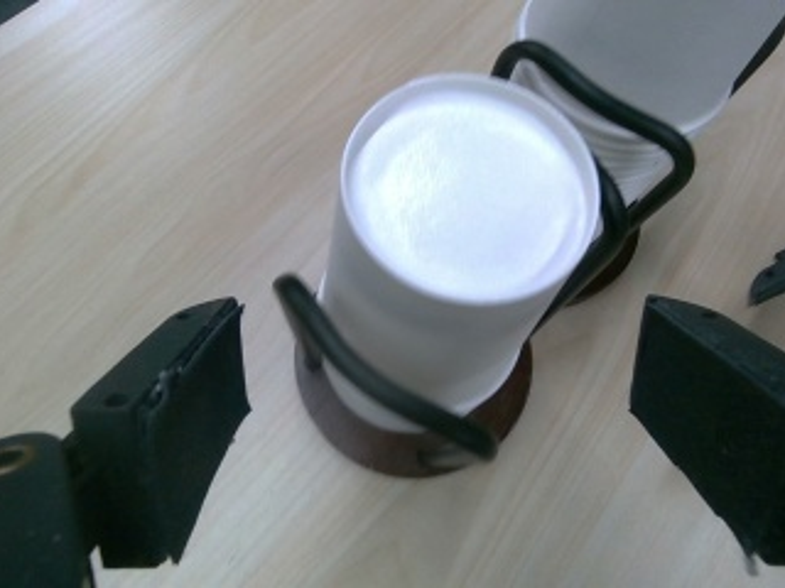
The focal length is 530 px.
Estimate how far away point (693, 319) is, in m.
0.085
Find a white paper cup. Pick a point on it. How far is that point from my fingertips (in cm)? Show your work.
Where the fingertips would meet: at (433, 329), depth ≈ 11.4 cm
White paper cup: at (469, 202), depth ≈ 11.6 cm
Ahead = object depth - fingertip depth = 11.6 - 11.4 = 0.2 cm
Right of the fingertips ≈ 0.8 cm
Down from the fingertips ≈ -2.8 cm
Distance = √(ahead² + right² + down²) = √(0.2² + 0.8² + (-2.8)²) = 2.9 cm
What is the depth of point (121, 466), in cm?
6.5
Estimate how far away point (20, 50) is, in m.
0.293
